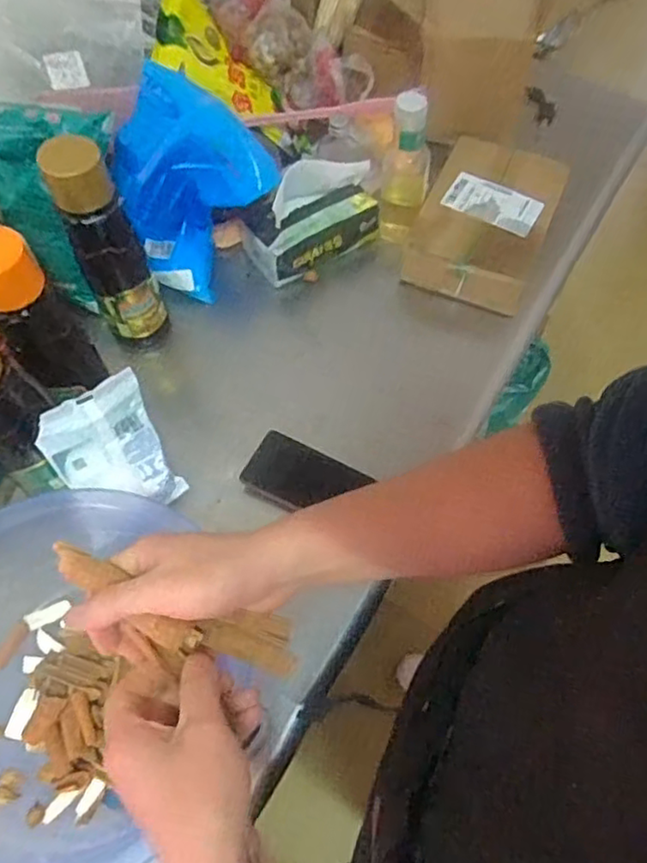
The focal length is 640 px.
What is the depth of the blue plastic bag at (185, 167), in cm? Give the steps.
Edge pixels: (234, 114), (150, 269)
Real size ≈ 21.0 cm
Size in pixels = √((234 - 150)² + (269 - 114)²) = 176 px
Distance = focal length · real size / size in pixels = 640 · 21.0 / 176 = 76.4 cm
